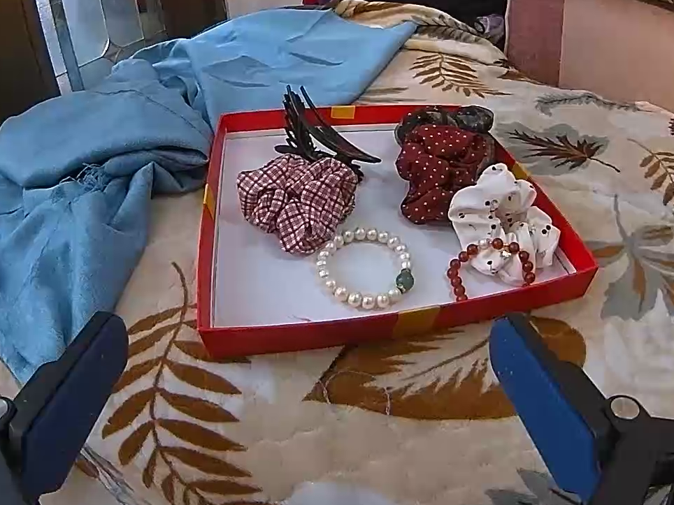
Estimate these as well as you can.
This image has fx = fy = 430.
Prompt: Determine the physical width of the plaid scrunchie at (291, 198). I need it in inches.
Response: Probably around 2.8 inches.

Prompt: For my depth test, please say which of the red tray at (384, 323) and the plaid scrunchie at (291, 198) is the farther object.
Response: The plaid scrunchie is the more distant one.

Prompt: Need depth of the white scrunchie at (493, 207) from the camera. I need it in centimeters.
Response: It's roughly 27.7 centimeters from the lens.

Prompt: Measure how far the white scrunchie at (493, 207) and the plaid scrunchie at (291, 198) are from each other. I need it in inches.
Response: Estimated: 5.7 inches.

